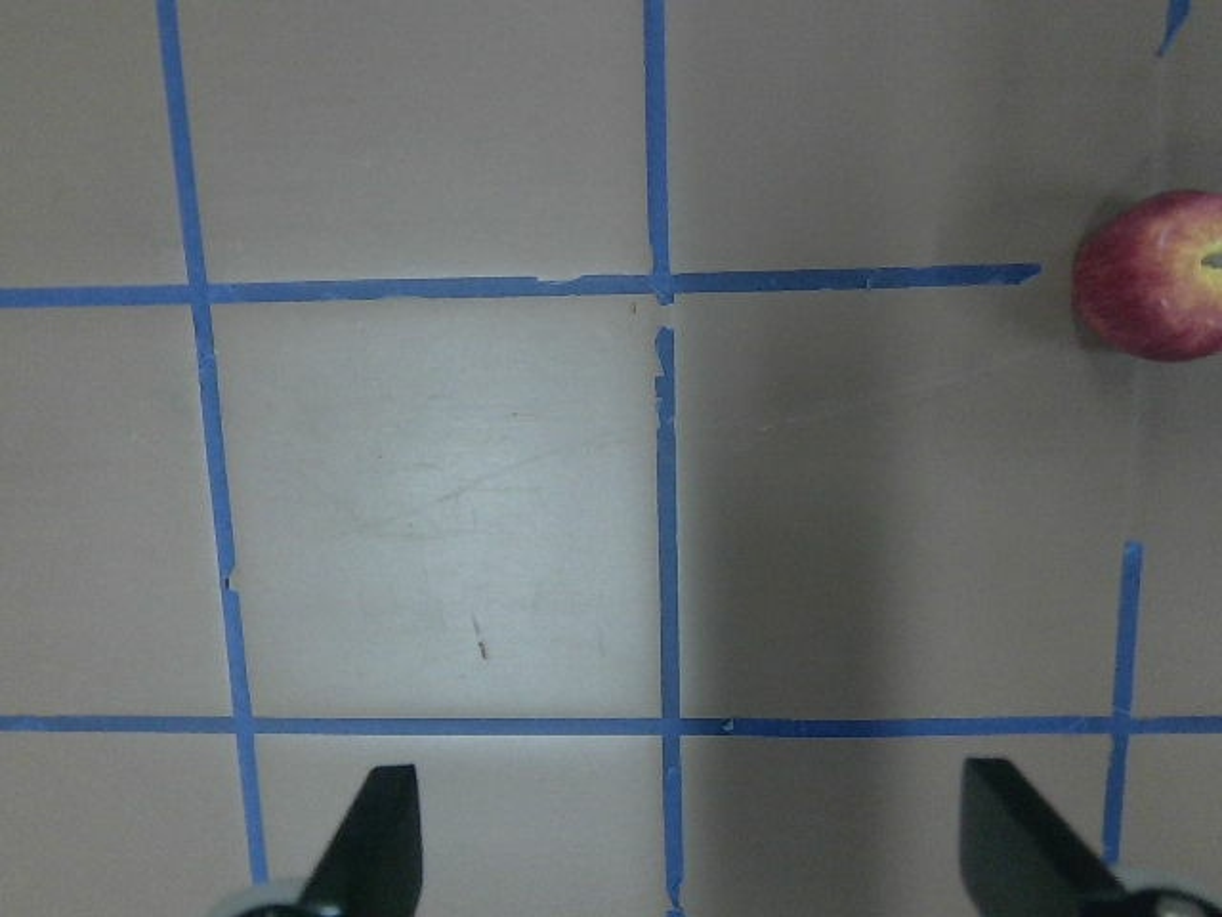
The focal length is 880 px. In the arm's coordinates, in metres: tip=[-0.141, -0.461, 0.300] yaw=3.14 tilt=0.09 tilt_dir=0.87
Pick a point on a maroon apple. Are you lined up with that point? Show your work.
Maroon apple: pixel (1148, 268)
Where the gripper would land: (673, 472)
Error right in the picture ~ 0.208 m
Error up in the picture ~ 0.099 m
Picture right, in the arm's axes = (cos(yaw), sin(yaw)) = (cos(3.14), sin(3.14)) = (-1.000, 0.002)
Picture up, in the arm's axes = (-sin(yaw), cos(yaw)) = (-0.002, -1.000)
Move = error right * picture right + error up * picture up = 0.208 * (-1.000, 0.002) + 0.099 * (-0.002, -1.000) = (-0.208, -0.099) m
Goal = tip + move = (-0.141, -0.461) + (-0.208, -0.099) = (-0.349, -0.560) m
Distance to move = sqrt((-0.208)**2 + (-0.099)**2) = 0.230 m
Lined up (within 0.02 m)? 0.230 >= 0.02, so no
